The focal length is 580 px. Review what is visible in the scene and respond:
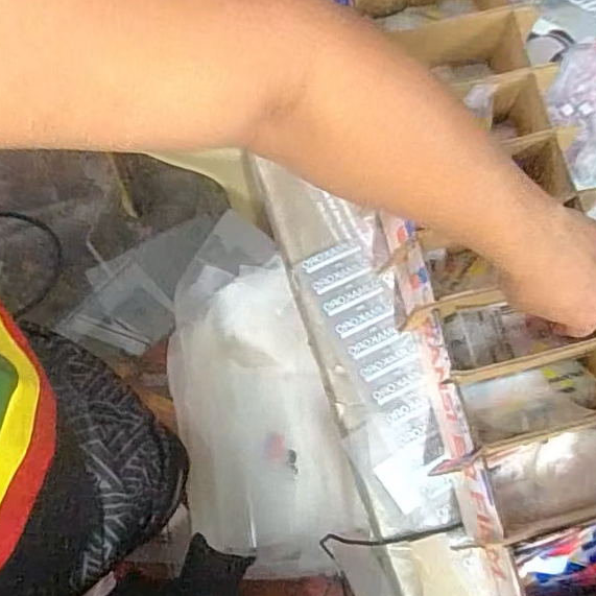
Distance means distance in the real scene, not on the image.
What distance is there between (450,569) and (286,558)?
510 millimetres

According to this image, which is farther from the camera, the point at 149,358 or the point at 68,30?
the point at 149,358

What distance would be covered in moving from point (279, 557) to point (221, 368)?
336mm

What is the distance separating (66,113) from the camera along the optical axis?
0.202m

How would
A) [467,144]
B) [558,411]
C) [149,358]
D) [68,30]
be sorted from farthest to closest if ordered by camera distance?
1. [149,358]
2. [558,411]
3. [467,144]
4. [68,30]

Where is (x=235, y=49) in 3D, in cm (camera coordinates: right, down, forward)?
(-2.5, -9.7, 24.6)

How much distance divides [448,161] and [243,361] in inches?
28.95

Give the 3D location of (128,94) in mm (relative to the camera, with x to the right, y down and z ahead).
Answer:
(-60, -70, 216)

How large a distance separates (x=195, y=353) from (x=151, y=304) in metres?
0.504

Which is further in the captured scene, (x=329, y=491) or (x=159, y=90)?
(x=329, y=491)

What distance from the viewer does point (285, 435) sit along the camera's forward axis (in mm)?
1005

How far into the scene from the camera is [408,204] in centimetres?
34.8

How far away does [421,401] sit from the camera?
0.547m

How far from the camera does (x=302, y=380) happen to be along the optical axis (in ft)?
3.284

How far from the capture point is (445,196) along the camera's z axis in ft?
1.116

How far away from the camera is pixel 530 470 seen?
496 millimetres

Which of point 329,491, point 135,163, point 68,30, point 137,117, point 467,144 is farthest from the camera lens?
point 135,163

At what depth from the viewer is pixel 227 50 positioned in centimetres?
24.4

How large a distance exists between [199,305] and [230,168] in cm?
24.3

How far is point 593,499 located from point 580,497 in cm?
1.3

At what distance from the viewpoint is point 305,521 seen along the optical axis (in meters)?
0.965

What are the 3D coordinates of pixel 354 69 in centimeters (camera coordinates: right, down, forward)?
(2.5, -10.1, 27.9)

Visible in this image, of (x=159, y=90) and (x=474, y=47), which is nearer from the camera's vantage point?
(x=159, y=90)
